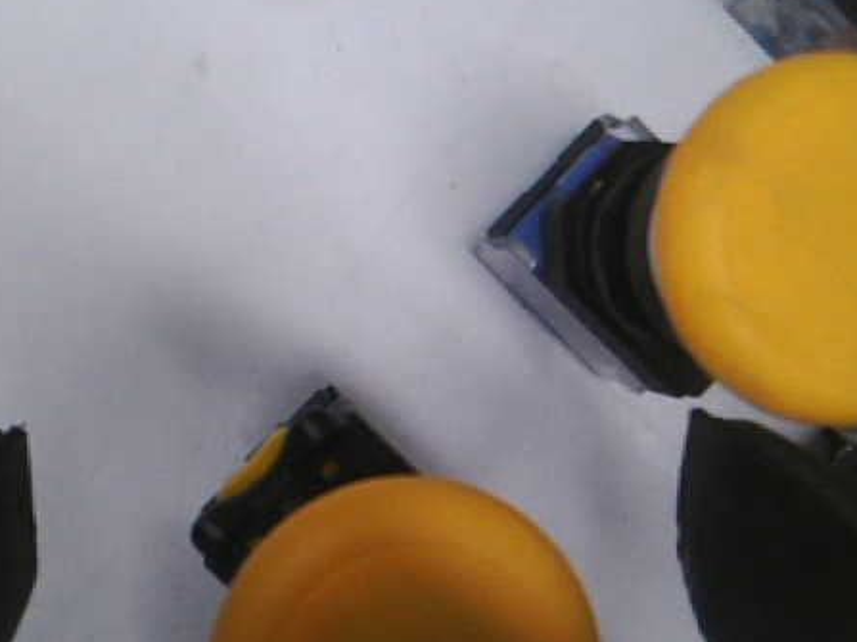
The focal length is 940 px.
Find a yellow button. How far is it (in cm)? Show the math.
Position in the image: (403, 629)
Opposite edges: (217, 624), (593, 624)
Size in pixels = 593 - 217 = 376 px
Physical size ~ 3.7 cm
Depth = focal length * physical size / size in pixels = 940 * 3.7 / 376 = 9.2 cm
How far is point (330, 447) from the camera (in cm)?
12.9
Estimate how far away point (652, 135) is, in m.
0.171
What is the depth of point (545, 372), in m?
0.170
